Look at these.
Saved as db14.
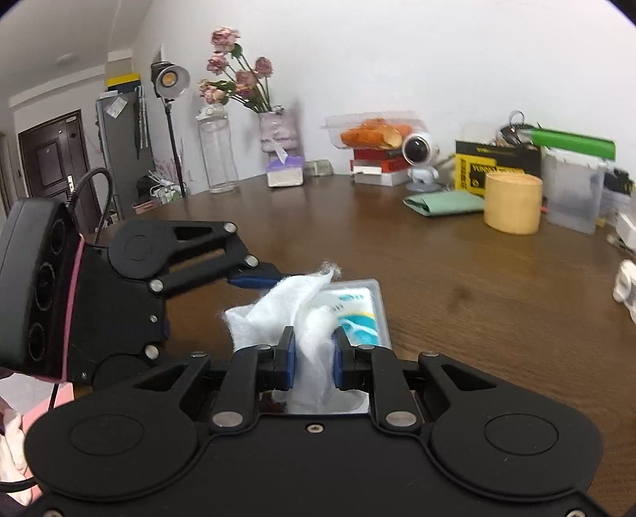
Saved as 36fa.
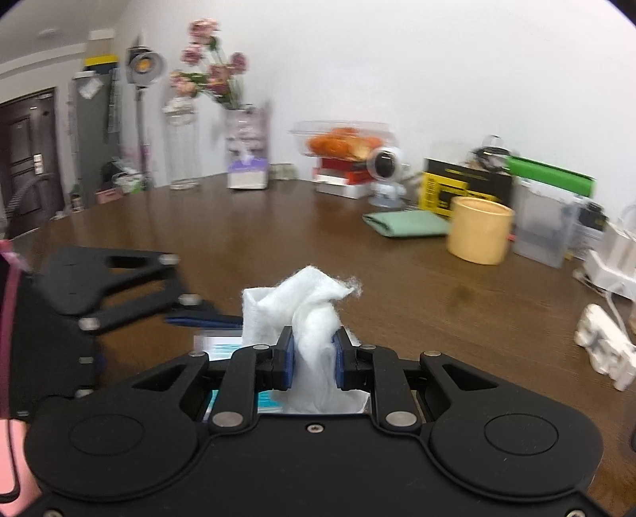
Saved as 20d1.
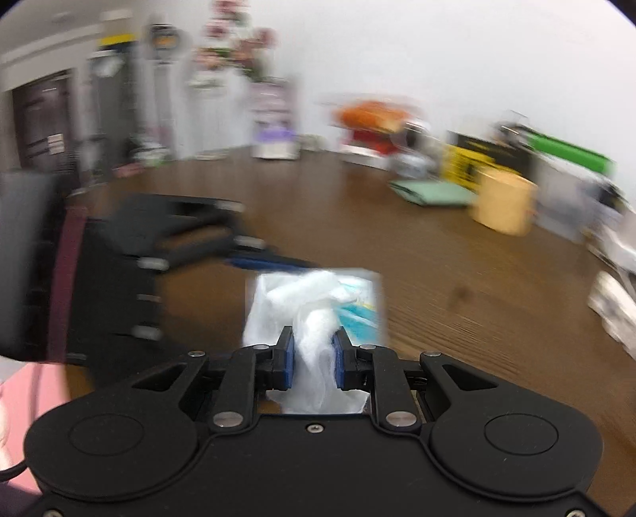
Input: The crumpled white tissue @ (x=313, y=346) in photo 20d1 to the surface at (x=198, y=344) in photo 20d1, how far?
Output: Approximately 130 mm.
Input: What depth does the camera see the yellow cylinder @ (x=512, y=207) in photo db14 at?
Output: The depth is 342 mm.
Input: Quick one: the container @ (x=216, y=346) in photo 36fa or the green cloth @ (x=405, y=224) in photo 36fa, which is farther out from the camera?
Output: the green cloth
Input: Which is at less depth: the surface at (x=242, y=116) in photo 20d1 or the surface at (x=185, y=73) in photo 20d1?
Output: The surface at (x=242, y=116) in photo 20d1, by the look of it.
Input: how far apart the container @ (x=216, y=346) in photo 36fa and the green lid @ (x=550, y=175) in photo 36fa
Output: About 475 mm, straight-line.
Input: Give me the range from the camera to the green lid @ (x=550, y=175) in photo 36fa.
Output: Estimated at 322 mm.
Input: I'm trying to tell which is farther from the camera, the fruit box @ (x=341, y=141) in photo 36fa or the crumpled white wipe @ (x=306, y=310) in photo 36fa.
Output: The fruit box is further away.
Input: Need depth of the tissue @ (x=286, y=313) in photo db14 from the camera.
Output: Depth: 140 mm.
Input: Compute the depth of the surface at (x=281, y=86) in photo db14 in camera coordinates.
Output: It's about 958 mm away.
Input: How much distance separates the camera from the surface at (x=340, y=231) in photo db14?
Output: Somewhere near 438 mm.
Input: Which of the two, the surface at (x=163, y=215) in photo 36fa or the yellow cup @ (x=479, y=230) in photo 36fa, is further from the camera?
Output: It's the surface at (x=163, y=215) in photo 36fa.
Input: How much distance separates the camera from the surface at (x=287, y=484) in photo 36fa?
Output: Roughly 39 mm.
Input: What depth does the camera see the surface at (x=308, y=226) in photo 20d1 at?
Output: 392 mm.
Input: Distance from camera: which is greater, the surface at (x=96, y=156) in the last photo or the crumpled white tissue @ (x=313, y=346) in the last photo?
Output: Farther: the surface at (x=96, y=156) in the last photo
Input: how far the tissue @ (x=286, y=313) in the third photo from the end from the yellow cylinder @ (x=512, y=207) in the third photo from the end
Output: They're about 370 mm apart.
